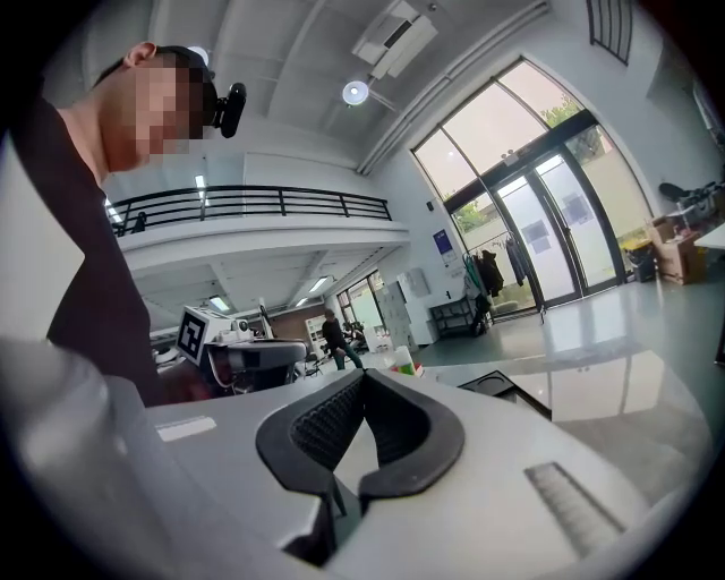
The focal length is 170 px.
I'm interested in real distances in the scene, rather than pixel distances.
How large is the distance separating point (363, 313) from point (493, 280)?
14.081ft

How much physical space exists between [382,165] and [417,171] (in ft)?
3.98

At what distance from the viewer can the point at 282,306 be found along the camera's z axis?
5.45 m

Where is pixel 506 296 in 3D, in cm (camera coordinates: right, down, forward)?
(273.5, 19.1, 273.1)

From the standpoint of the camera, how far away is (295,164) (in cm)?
332.8

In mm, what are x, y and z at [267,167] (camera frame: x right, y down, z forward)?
(-2073, -2568, 2964)

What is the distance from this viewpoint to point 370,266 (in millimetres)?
5104

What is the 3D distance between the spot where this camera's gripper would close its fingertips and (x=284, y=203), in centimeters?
333.3

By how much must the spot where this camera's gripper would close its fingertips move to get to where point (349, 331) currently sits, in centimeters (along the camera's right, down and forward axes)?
(-49.3, 147.3, 556.3)

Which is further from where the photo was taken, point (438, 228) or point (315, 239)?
point (438, 228)

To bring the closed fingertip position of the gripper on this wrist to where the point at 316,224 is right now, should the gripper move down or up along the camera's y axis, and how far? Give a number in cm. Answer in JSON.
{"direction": "up", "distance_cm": 103.5}

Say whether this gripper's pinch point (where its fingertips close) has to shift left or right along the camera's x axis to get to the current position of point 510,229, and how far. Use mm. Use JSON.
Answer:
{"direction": "right", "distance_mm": 2632}

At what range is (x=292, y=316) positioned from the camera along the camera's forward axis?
5434mm

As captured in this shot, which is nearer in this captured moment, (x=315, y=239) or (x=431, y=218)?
(x=315, y=239)

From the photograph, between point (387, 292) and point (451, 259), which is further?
point (387, 292)

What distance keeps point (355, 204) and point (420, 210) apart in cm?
149.0

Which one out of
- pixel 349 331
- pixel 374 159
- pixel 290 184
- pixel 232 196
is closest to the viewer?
pixel 232 196

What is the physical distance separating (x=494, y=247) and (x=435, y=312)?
1764mm

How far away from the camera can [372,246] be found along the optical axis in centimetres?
341.7

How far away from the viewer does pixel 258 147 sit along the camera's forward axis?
111.37 inches

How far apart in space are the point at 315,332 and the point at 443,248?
180.56 inches

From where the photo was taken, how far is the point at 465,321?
296.7cm

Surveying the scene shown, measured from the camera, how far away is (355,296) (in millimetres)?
6056

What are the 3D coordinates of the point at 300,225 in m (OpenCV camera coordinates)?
(-0.967, -0.920, 2.444)

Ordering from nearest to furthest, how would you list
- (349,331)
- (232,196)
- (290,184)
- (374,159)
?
(232,196) < (290,184) < (374,159) < (349,331)

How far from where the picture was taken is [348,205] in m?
3.60

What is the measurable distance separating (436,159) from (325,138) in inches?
119.43
